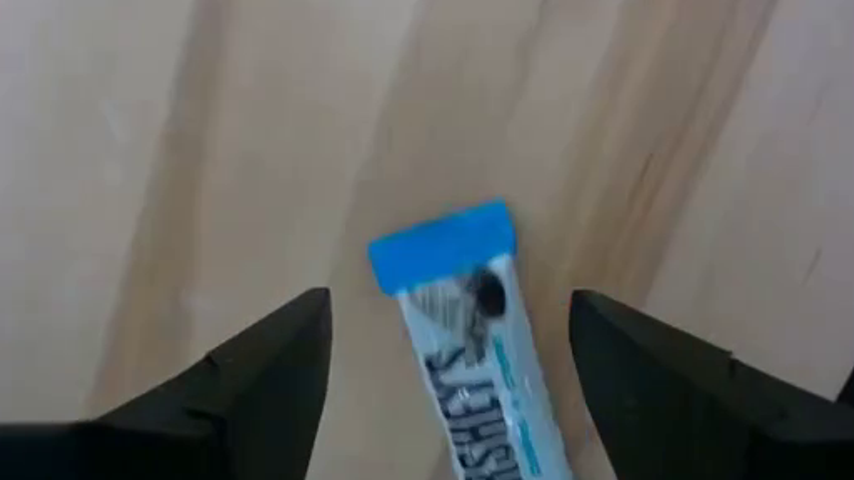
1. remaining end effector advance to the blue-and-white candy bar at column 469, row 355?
Looks like 11 mm.
